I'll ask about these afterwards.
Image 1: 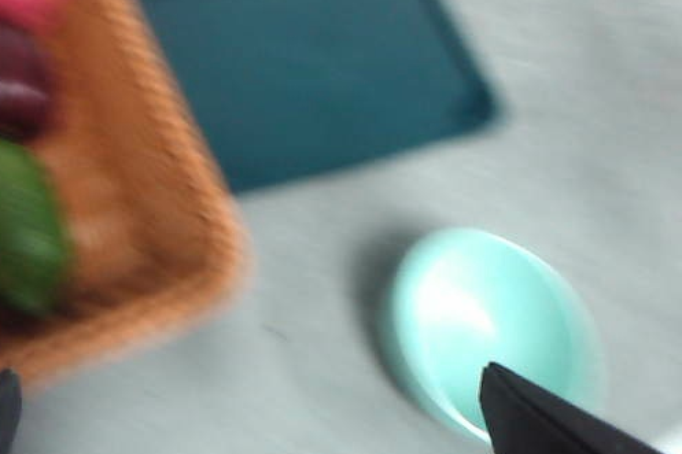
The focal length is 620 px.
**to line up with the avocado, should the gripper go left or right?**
Left

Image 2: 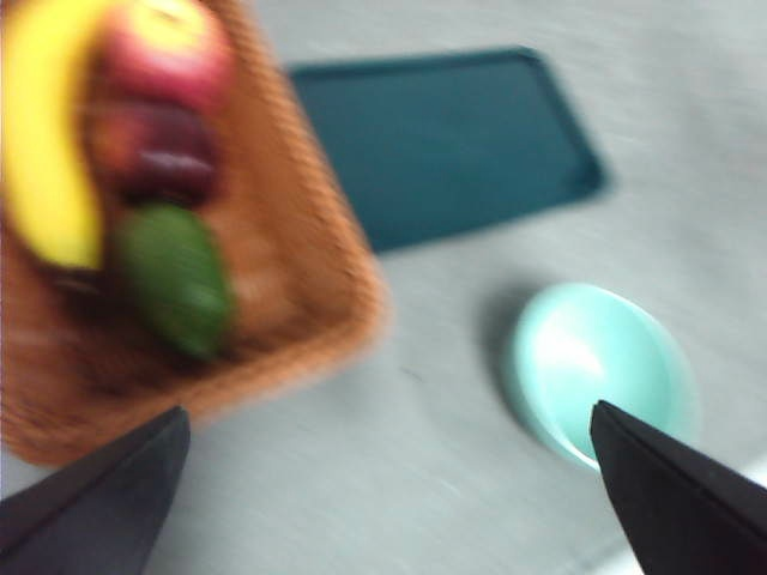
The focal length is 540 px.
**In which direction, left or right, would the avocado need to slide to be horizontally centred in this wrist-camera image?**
Right

